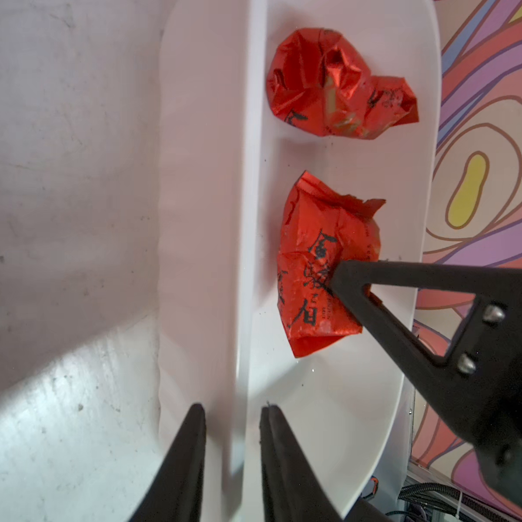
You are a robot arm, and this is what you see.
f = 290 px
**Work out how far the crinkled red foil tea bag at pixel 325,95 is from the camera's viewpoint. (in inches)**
roughly 5.6 in

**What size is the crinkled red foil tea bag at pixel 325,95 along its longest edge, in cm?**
roughly 8.2 cm

